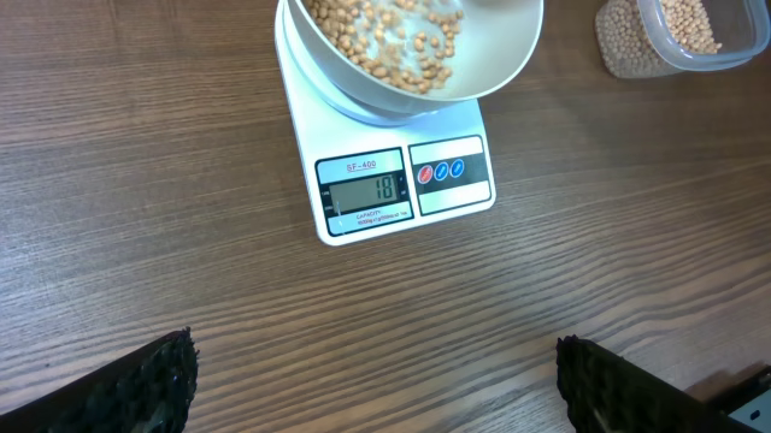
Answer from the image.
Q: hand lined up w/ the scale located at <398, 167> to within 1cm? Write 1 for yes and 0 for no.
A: 0
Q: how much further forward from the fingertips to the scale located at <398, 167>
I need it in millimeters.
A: 210mm from the fingertips.
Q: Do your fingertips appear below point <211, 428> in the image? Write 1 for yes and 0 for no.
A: 0.
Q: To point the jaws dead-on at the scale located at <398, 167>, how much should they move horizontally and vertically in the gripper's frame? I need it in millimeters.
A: Shift 9mm to the right and 24mm down.
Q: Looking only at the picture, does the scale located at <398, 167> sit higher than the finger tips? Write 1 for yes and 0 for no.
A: 1.
